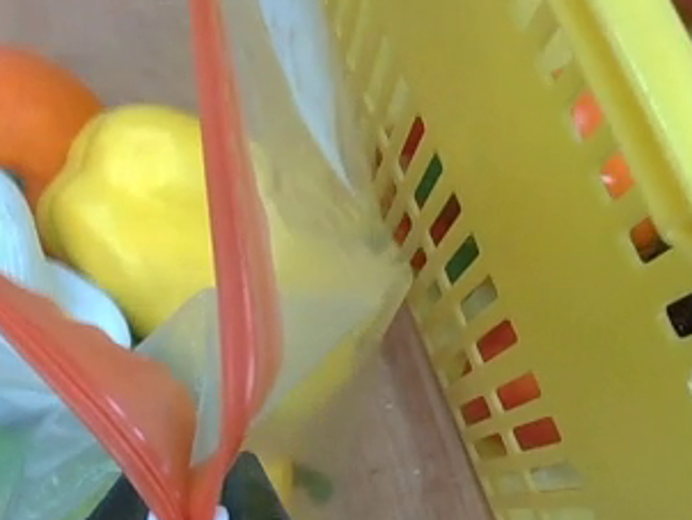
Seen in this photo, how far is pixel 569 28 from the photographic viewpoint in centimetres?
18.2

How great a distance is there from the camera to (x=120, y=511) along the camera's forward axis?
10.7 cm

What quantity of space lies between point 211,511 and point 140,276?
11.3 centimetres

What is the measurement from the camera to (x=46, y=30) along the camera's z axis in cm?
40.3

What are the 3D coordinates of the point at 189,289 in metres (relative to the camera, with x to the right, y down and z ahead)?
(-0.039, 0.007, 0.217)

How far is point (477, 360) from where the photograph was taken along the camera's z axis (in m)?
0.32

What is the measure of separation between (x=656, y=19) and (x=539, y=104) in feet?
0.17

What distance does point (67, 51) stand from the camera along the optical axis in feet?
1.32

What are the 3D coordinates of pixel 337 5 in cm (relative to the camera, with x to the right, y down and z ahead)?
(-0.4, -9.4, 34.6)

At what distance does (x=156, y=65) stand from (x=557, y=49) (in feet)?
0.81

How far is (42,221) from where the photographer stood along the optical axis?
0.748ft

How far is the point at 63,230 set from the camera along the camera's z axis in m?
0.22

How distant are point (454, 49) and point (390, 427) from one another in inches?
6.83

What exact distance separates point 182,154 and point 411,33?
9.8 cm

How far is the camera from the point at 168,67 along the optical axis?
1.343ft

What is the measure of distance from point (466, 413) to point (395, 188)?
9.2cm

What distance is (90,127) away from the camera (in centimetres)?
23.2

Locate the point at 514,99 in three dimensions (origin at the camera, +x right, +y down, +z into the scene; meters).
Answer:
(0.041, -0.039, 0.235)
